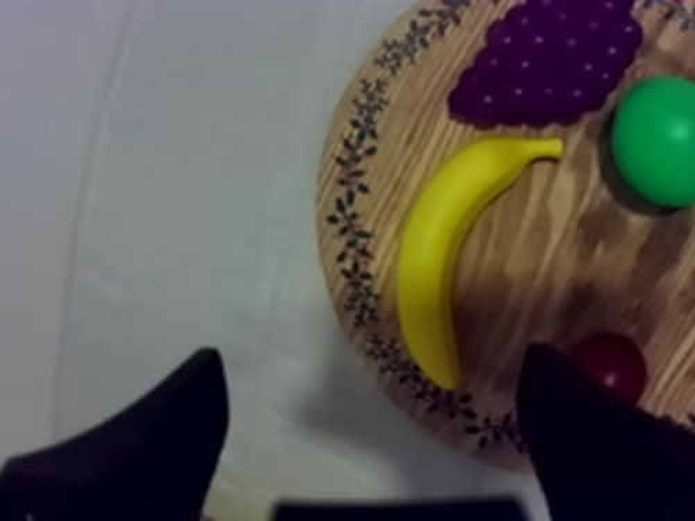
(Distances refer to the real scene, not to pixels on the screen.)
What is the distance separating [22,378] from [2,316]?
0.070 metres

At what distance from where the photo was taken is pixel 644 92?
0.772 ft

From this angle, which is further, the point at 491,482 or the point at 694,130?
the point at 491,482

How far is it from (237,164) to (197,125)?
4.9 cm

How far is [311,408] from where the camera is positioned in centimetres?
36.1

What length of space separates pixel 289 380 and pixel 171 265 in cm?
12.7

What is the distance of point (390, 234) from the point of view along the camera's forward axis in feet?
1.082

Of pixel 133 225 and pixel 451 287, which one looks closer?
pixel 451 287

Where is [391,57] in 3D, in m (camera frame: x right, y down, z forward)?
(0.027, -0.129, 0.322)

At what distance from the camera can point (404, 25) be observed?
0.318 m

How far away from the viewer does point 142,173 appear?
1.325 feet

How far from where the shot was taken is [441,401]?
32.1 centimetres

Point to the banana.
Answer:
(434, 270)

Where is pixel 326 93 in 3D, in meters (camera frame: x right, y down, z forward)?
(-0.014, -0.113, 0.350)

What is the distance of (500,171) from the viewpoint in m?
0.289

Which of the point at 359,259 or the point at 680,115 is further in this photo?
the point at 359,259

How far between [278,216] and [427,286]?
0.121m

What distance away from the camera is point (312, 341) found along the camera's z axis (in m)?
0.358
